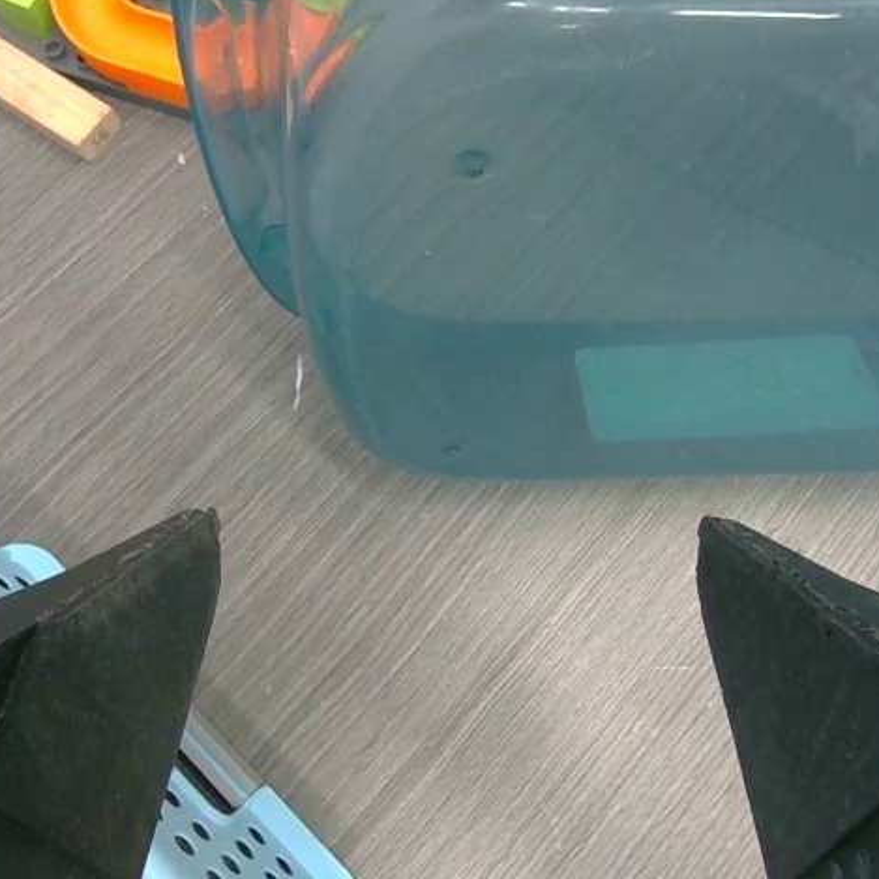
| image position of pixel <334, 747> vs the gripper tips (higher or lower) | lower |
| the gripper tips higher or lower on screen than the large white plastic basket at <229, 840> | higher |
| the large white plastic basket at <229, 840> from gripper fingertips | 191 millimeters |
